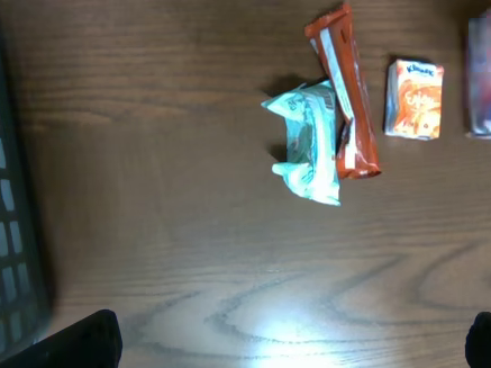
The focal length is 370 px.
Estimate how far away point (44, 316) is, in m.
0.339
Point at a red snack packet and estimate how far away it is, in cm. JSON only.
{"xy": [329, 32], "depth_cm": 36.4}
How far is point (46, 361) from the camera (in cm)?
7.1
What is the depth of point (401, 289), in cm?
39.4
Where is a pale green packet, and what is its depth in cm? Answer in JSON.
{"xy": [305, 105], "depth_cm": 33.5}
